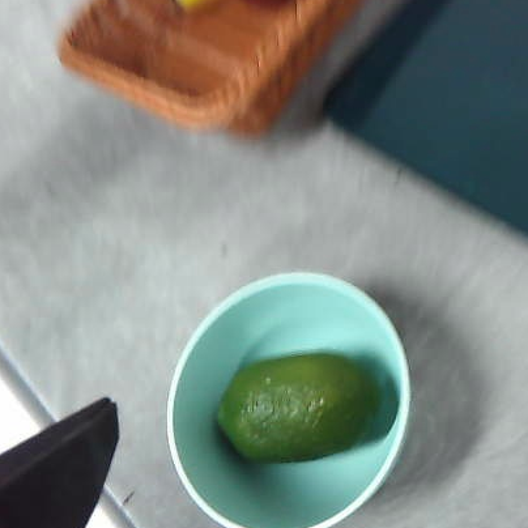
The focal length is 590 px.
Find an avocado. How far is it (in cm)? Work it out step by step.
Location: (298, 405)
Edges: (216, 422), (382, 393)
Span in the image = sqrt((382 - 216)**2 + (422 - 393)**2) = 169 px
Actual span ~ 8.3 cm
Distance from the camera = focal length * actual span / span in the image = 590 * 8.3 / 169 = 29.0 cm
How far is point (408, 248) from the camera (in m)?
0.34
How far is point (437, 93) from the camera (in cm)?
36.9
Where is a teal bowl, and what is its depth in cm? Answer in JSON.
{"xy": [199, 394], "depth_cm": 29.4}
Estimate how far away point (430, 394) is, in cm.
30.3
